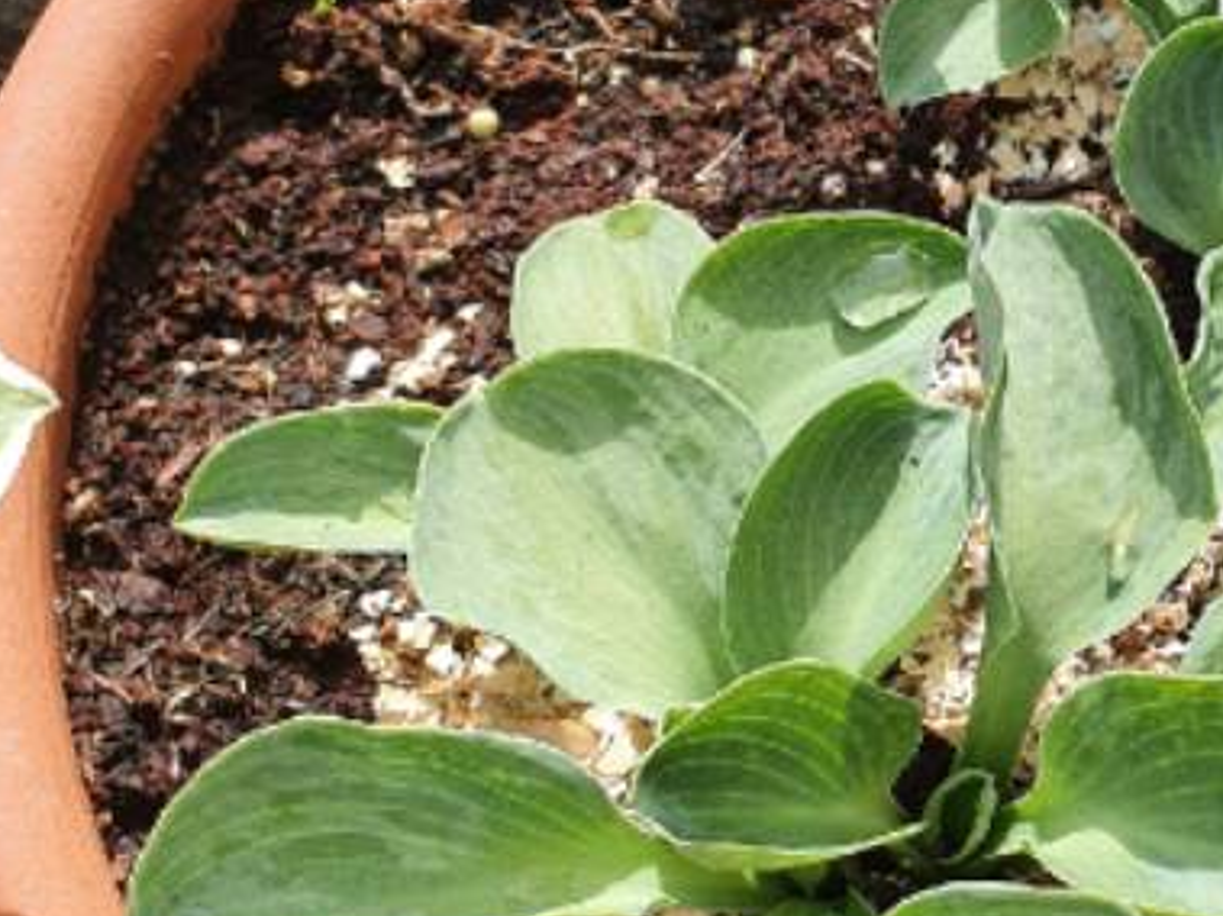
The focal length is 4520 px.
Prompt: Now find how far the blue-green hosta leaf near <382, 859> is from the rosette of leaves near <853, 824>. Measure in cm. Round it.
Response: 6

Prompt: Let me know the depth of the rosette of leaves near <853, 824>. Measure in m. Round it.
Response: 0.57

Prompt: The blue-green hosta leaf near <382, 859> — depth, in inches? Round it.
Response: 22

